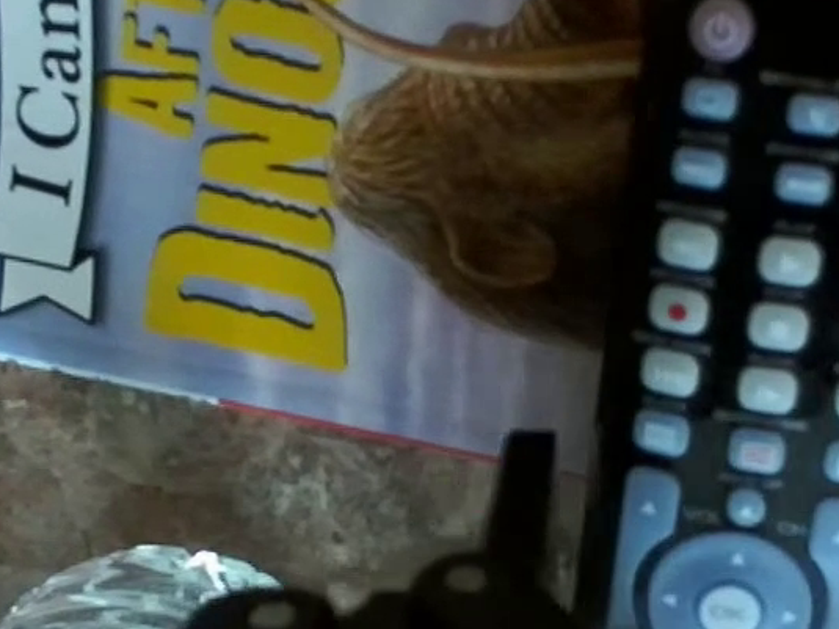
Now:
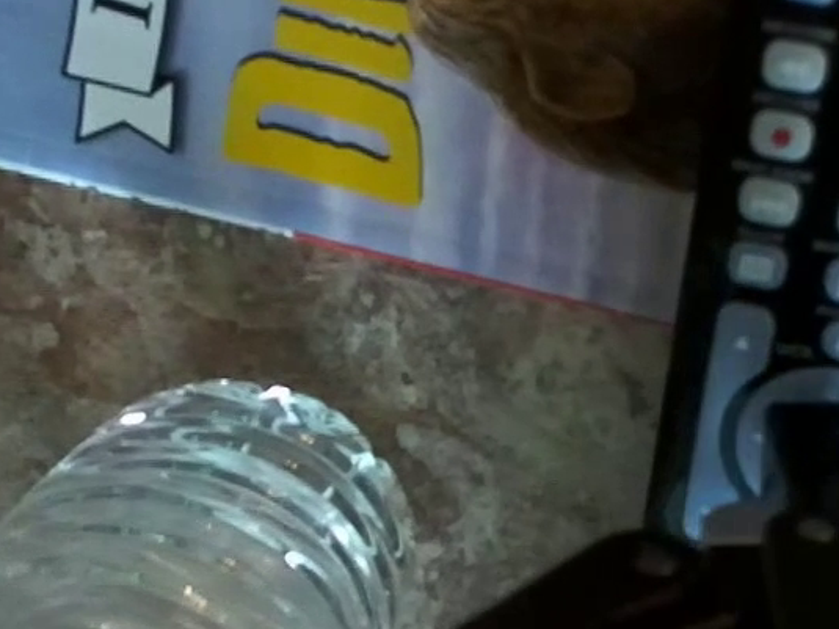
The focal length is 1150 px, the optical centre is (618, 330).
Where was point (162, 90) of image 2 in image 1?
[82, 264]
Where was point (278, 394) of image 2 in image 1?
[205, 560]
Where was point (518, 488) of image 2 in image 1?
out of view
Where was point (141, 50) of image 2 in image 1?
[61, 227]
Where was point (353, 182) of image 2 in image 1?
[277, 350]
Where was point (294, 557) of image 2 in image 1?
out of view
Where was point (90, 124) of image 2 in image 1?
[9, 299]
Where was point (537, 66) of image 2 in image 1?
[458, 235]
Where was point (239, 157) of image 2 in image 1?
[161, 328]
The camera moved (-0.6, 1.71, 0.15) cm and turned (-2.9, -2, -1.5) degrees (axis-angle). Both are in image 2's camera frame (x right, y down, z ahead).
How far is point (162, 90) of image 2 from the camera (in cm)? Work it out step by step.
Same point in image 1: (82, 264)
Lens distortion: small
Without the rotation = (82, 264) rotated by (2.9, 2, 1.5) degrees = (130, 193)
Disparity in y = 193 - 90 = 103 px
Pixels from centre = 193 - 330 = -137 px
Depth = (focal length · move down - pixels from centre · move ahead) / disparity = (1150 · 1.71 - (-137) · 0.15) / 103 = (1966.5 - (-20.55)) / 103 = 1987.05 / 103 = 19.3 cm
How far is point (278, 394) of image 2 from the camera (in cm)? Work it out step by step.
Same point in image 1: (205, 560)
Lens distortion: small
Without the rotation = (205, 560) rotated by (2.9, 2, 1.5) degrees = (248, 488)
Disparity in y = 488 - 394 = 94 px
Pixels from centre = 488 - 330 = 158 px
Depth = (focal length · move down - pixels from centre · move ahead) / disparity = (1150 · 1.71 - 158 · 0.15) / 94 = (1966.5 - 23.7) / 94 = 1942.8 / 94 = 20.7 cm
